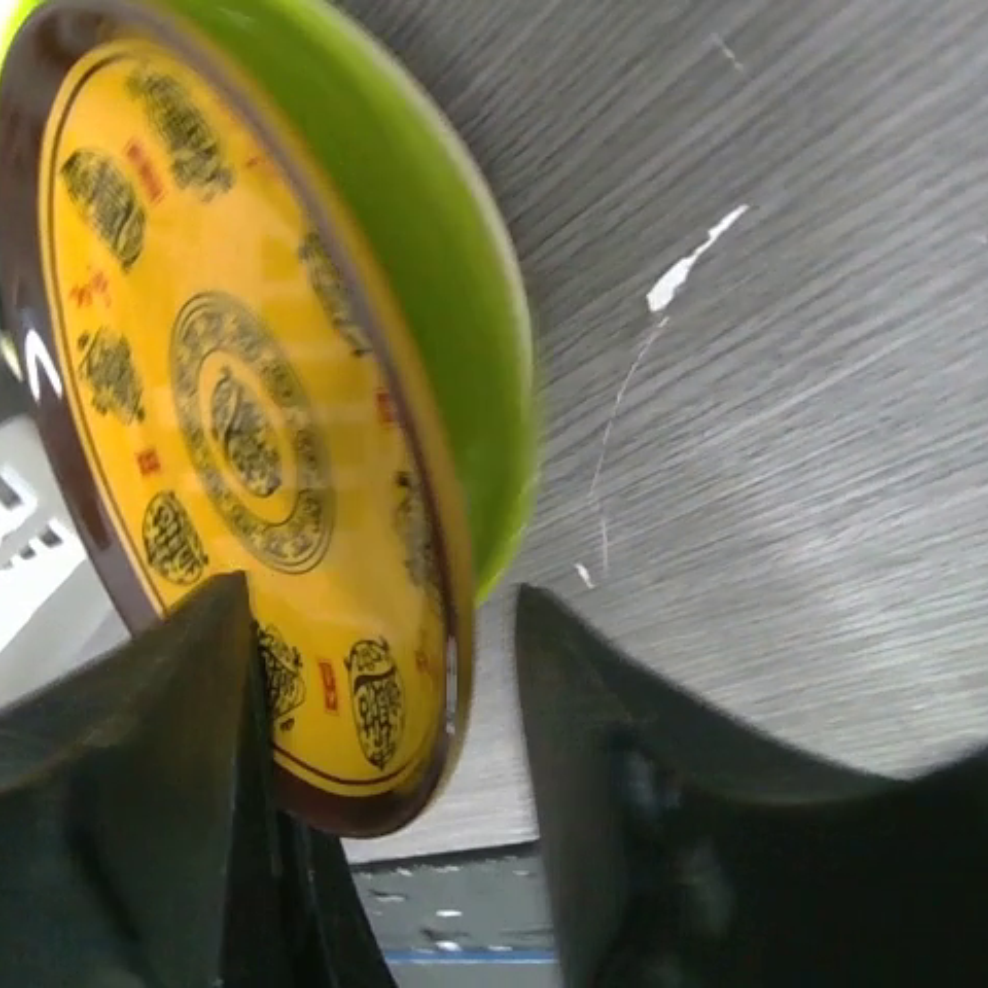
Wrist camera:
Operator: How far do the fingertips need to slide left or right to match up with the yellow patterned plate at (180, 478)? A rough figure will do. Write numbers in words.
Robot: left four centimetres
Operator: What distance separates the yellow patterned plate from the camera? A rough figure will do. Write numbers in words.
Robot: nineteen centimetres
